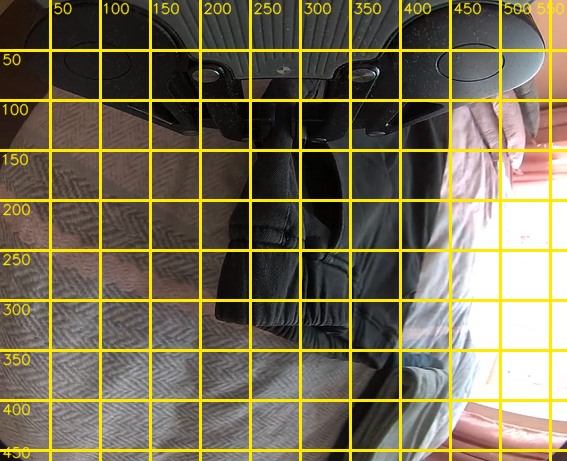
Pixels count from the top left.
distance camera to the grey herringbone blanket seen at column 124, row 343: 0.166 meters
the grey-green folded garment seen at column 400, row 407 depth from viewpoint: 0.311 meters
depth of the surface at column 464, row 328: 0.619 meters
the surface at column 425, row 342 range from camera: 0.466 meters
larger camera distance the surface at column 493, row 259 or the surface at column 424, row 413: The surface at column 493, row 259
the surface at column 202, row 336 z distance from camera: 0.213 meters
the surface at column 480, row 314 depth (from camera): 0.725 meters
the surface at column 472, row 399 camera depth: 1.128 meters
